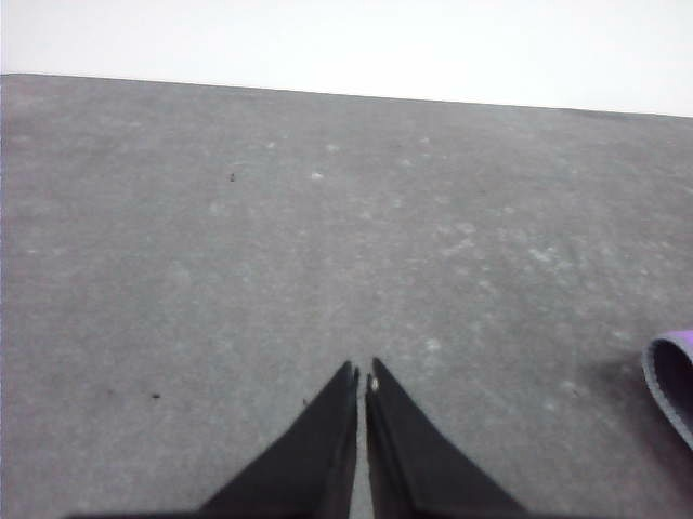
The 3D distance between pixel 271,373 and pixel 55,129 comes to 40 centimeters.
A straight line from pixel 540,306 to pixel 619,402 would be 8 centimeters long.
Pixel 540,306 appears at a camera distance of 33 centimeters.
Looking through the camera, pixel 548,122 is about 66 centimeters away.
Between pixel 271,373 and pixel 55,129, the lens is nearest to pixel 271,373.
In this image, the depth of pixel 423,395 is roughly 26 centimeters.
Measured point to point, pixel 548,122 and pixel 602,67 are 12 centimeters apart.
